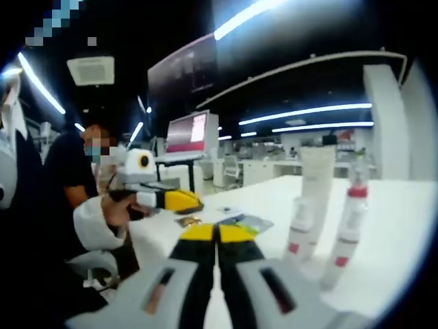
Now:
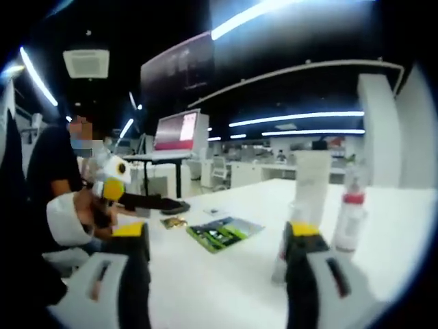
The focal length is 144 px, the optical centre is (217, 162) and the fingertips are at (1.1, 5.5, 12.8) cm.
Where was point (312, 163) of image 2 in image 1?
[315, 161]
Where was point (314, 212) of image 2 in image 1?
[318, 207]
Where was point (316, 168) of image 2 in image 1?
[319, 165]
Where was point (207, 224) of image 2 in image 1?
[221, 222]
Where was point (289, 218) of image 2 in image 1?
[294, 214]
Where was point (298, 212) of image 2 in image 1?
[302, 208]
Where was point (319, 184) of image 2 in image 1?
[323, 180]
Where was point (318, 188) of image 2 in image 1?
[322, 184]
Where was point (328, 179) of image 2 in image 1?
[332, 174]
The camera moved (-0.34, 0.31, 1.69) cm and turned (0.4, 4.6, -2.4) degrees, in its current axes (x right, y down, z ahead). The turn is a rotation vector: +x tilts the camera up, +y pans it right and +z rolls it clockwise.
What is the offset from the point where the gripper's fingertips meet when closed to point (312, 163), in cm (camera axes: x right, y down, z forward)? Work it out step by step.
Same point in image 1: (315, 161)
Lens distortion: too large to triangulate
Depth ≈ 17.4 cm
Right of the camera ≈ 13.6 cm
Down from the camera ≈ 0.1 cm
Offset = (right, down, depth) - fingertips = (13.6, 0.1, 17.4) - (1.1, 5.5, 12.8) = (12.5, -5.4, 4.6) cm
Between the fingers? no
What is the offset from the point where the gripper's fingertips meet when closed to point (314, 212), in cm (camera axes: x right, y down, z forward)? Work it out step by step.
Same point in image 1: (318, 207)
Lens distortion: too large to triangulate
Depth ≈ 16.5 cm
Right of the camera ≈ 14.0 cm
Down from the camera ≈ 7.3 cm
Offset = (right, down, depth) - fingertips = (14.0, 7.3, 16.5) - (1.1, 5.5, 12.8) = (12.9, 1.8, 3.7) cm
Between the fingers? no
